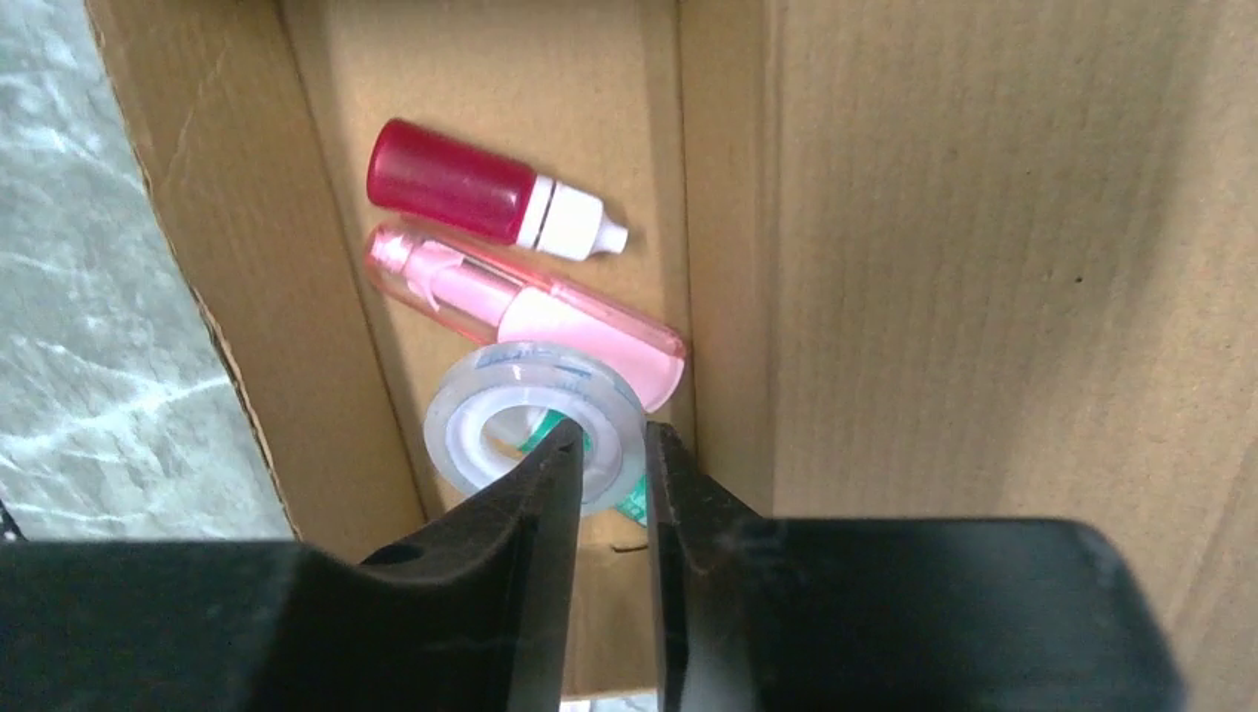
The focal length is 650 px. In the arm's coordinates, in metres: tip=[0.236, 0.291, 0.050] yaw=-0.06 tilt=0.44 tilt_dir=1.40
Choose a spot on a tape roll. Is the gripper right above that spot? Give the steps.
Tape roll: pixel (509, 377)
Where the gripper would land: (615, 429)
Error right in the picture ≈ -0.025 m
Error up in the picture ≈ 0.013 m
Picture right, in the arm's axes = (cos(yaw), sin(yaw)) = (cos(-0.06), sin(-0.06)) = (0.998, -0.060)
Picture up, in the arm's axes = (-sin(yaw), cos(yaw)) = (0.060, 0.998)
Move = error right × picture right + error up × picture up = -0.025 × (0.998, -0.060) + 0.013 × (0.060, 0.998) = (-0.024, 0.014) m
Goal = tip + move = (0.236, 0.291) + (-0.024, 0.014) = (0.212, 0.305) m
Distance to move = √((-0.024)² + 0.014²) = 0.028 m
Lined up (within 0.02 m)? 0.028 ≥ 0.02, so no
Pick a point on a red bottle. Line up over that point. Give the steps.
Red bottle: pixel (438, 178)
Where the gripper would land: (615, 429)
Error right in the picture ≈ -0.038 m
Error up in the picture ≈ 0.055 m
Picture right, in the arm's axes = (cos(yaw), sin(yaw)) = (cos(-0.06), sin(-0.06)) = (0.998, -0.060)
Picture up, in the arm's axes = (-sin(yaw), cos(yaw)) = (0.060, 0.998)
Move = error right × picture right + error up × picture up = -0.038 × (0.998, -0.060) + 0.055 × (0.060, 0.998) = (-0.035, 0.057) m
Goal = tip + move = (0.236, 0.291) + (-0.035, 0.057) = (0.201, 0.348) m
Distance to move = √((-0.035)² + 0.057²) = 0.067 m
Lined up already (within 0.02 m)? 0.067 ≥ 0.02, so no
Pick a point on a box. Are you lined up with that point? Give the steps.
Box: pixel (932, 186)
Where the gripper would land: (615, 429)
Error right in the picture ≈ 0.050 m
Error up in the picture ≈ 0.060 m
Picture right, in the arm's axes = (cos(yaw), sin(yaw)) = (cos(-0.06), sin(-0.06)) = (0.998, -0.060)
Picture up, in the arm's axes = (-sin(yaw), cos(yaw)) = (0.060, 0.998)
Move = error right × picture right + error up × picture up = 0.050 × (0.998, -0.060) + 0.060 × (0.060, 0.998) = (0.053, 0.057) m
Goal = tip + move = (0.236, 0.291) + (0.053, 0.057) = (0.289, 0.348) m
Distance to move = √(0.053² + 0.057²) = 0.078 m
Lined up (within 0.02 m)? 0.078 ≥ 0.02, so no
